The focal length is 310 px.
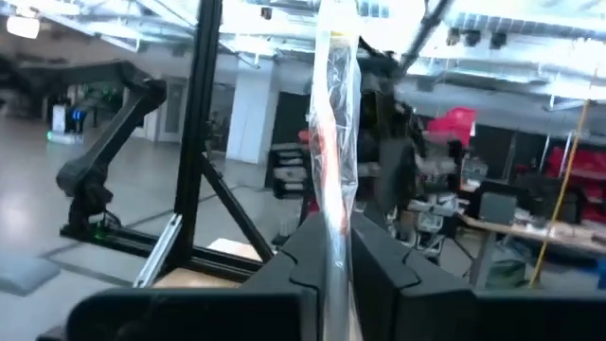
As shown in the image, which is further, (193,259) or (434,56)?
(434,56)

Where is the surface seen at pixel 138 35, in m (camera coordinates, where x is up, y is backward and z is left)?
(2.136, -4.752, 2.604)

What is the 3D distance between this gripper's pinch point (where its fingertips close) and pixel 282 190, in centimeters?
21.0

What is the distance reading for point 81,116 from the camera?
4.68 meters

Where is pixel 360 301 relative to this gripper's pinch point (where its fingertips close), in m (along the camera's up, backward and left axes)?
(-0.016, 0.028, -0.004)

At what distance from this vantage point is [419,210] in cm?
206.0

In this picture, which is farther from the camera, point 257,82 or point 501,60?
point 257,82

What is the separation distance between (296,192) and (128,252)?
0.49 meters

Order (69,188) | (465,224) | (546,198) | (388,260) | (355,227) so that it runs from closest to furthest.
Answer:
1. (388,260)
2. (355,227)
3. (69,188)
4. (465,224)
5. (546,198)

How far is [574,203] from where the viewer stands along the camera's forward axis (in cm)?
261.7

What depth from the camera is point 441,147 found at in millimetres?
281

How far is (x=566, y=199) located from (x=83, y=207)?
133.12 inches

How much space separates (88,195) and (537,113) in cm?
520.7

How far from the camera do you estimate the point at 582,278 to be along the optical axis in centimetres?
281.0

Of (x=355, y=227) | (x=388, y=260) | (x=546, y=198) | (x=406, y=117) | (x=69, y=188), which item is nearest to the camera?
(x=388, y=260)

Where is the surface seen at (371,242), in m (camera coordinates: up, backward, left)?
(-0.018, -0.079, -0.017)

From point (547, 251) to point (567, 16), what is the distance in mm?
2785

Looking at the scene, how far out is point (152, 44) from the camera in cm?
476.6

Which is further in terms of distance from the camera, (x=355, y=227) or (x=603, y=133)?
(x=603, y=133)

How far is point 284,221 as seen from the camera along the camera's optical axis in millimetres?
2875

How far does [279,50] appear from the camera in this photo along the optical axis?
4824mm

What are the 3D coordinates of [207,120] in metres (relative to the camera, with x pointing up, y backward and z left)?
(0.096, -0.575, 0.182)

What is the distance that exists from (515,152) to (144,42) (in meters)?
5.78

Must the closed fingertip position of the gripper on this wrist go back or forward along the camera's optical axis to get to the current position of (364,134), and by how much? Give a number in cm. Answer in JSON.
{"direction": "forward", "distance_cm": 18.8}

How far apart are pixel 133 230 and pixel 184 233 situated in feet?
0.58

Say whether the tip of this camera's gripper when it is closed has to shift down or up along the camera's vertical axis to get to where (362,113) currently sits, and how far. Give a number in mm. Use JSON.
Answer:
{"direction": "up", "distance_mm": 75}

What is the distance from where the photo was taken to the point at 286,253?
7.2 centimetres
